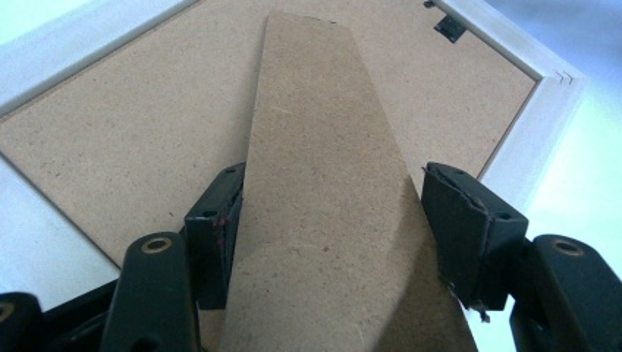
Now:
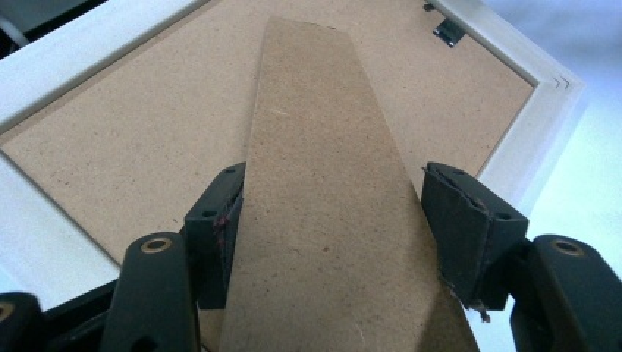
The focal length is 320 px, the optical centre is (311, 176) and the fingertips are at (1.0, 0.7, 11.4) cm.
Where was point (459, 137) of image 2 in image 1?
[464, 130]
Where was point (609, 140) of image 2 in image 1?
[612, 132]
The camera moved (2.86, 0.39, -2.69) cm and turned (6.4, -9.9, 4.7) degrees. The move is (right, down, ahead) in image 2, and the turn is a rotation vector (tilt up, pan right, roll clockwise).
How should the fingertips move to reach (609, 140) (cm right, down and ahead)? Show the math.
In image 1: (612, 132)
Lens distortion: small
Without the rotation = (612, 132) rotated by (-6.4, 9.9, -4.7) degrees = (727, 131)
Shift in x = 727 − 609 = 118 px
Pixels from centre = 727 − 311 = 416 px
Depth = (focal length × move right − pixels from centre × move ahead) ÷ shift = (320 × 2.86 − 416 × (-2.69)) ÷ 118 = (915.2 − (-1119.04)) ÷ 118 = 2034.24 ÷ 118 = 17.2 cm
Right of the camera ≈ 16.2 cm
Down from the camera ≈ -2.0 cm
Offset = (right, down, depth) − fingertips = (16.2, -2.0, 17.2) − (1.0, 0.7, 11.4) = (15.2, -2.7, 5.8) cm
Would closing now pinch that exact spot? no
